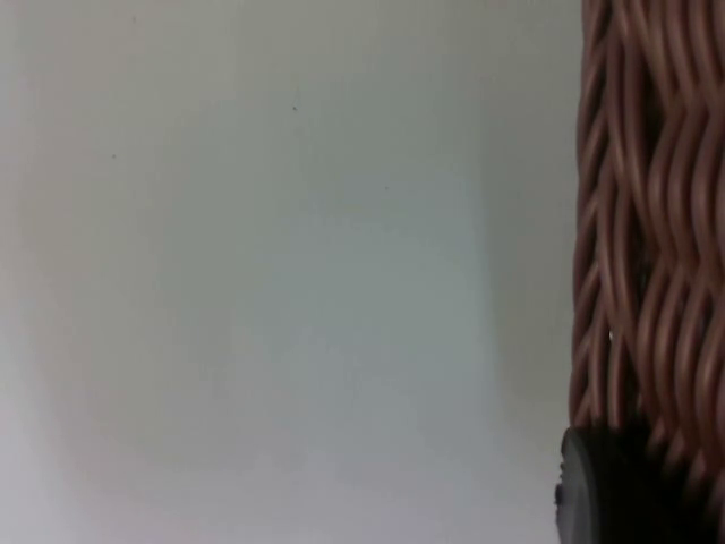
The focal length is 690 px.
The actual distance between point (576,449) and point (344,156) is close to 16 cm.
The scene depth at point (289,324) is 25 cm.
distance from point (502,54) to point (181,185) is roughly 13 cm
Looking through the camera, point (576,449) is about 11 cm away.
